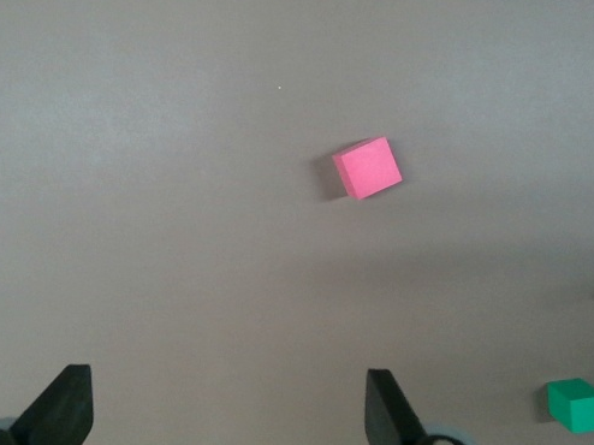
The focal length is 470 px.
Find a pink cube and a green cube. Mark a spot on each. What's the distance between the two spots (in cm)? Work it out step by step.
Pink cube: pixel (366, 165), depth ~ 57.1 cm
Green cube: pixel (576, 403), depth ~ 63.0 cm
Difference across the image ~ 43.8 cm
Depth difference = 63.0 - 57.1 = 5.9 cm
Distance = sqrt(difference across the image**2 + depth difference**2) = sqrt(43.8**2 + 5.9**2) = 44.2 cm
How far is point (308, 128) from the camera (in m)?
0.622
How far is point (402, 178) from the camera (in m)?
0.631
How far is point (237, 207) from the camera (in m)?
0.636
